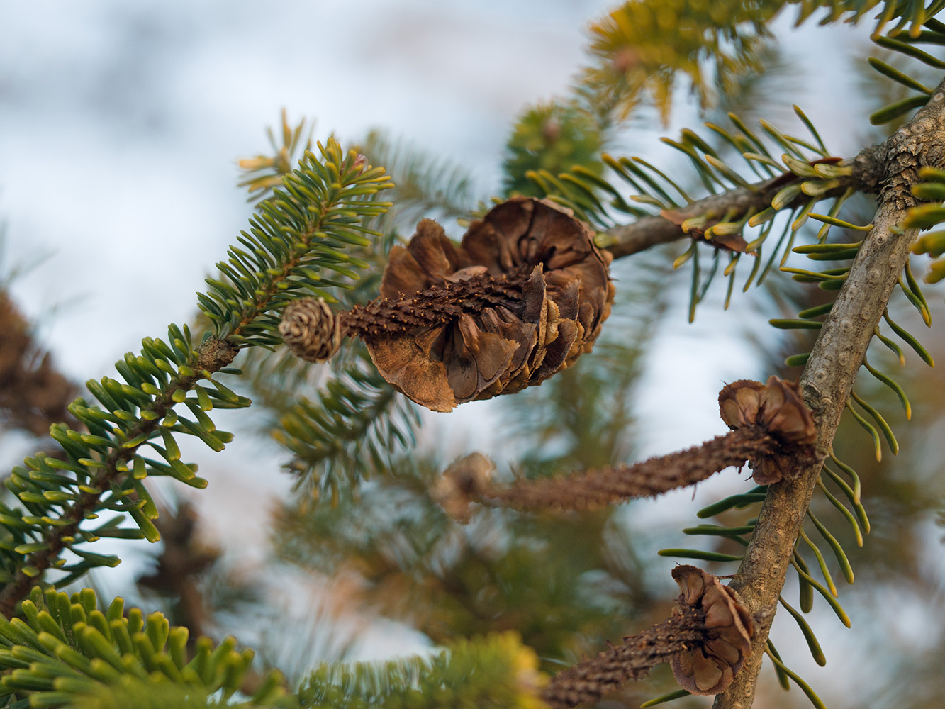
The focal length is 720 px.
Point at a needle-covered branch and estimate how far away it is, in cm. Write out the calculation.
Location: (739, 205)
Edge pixels: (605, 241), (882, 166)
Size in pixels = sqrt((882 - 605)^2 + (241 - 166)^2) = 287 px
True size ≈ 6.5 cm
Distance = focal length * true size / size in pixels = 720 * 6.5 / 287 = 16.3 cm
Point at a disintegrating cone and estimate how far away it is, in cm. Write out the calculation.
Location: (474, 308)
Edge pixels: (298, 356), (605, 271)
Size in pixels = sqrt((605 - 298)^2 + (356 - 271)^2) = 319 px
True size ≈ 6.3 cm
Distance = focal length * true size / size in pixels = 720 * 6.3 / 319 = 14.2 cm
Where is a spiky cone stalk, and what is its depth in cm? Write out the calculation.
Location: (748, 442)
Edge pixels: (444, 507), (813, 422)
Size in pixels = sqrt((813 - 444)^2 + (507 - 422)^2) = 379 px
True size ≈ 6.3 cm
Distance = focal length * true size / size in pixels = 720 * 6.3 / 379 = 12.0 cm
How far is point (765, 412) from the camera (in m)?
0.122
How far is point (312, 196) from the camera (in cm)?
13.7
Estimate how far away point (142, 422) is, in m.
0.140
